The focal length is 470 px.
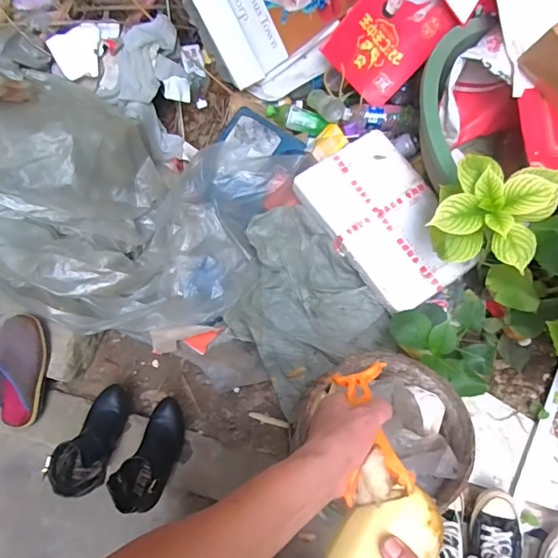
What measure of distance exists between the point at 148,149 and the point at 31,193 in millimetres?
297

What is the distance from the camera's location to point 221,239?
1.228 m

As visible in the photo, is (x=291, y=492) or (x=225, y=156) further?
(x=225, y=156)

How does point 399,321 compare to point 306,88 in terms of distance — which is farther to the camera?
point 306,88

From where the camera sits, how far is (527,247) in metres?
0.867

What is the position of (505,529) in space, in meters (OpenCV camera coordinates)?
(0.466, 0.515, 0.956)

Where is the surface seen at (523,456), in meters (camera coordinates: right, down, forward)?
(0.557, 0.404, 1.063)

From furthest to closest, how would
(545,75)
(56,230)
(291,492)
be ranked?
(56,230), (545,75), (291,492)

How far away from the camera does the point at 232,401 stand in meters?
1.099

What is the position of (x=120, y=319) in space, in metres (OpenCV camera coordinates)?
(-0.365, 0.093, 1.082)

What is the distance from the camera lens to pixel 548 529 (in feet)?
3.375

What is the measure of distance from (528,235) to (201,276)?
73.8 centimetres

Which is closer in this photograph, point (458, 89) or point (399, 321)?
point (399, 321)

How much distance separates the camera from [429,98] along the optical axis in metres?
1.102

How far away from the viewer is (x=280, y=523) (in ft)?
1.221

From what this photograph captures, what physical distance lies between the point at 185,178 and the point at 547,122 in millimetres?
866

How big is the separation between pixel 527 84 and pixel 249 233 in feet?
2.340

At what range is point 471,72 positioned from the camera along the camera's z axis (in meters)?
1.165

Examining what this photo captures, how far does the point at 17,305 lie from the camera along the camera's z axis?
1046mm

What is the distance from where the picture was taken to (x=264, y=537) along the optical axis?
1.199 ft

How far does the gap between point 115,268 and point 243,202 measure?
0.355 meters

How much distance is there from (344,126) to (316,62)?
0.652ft

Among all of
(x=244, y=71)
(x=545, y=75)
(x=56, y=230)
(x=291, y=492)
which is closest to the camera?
(x=291, y=492)
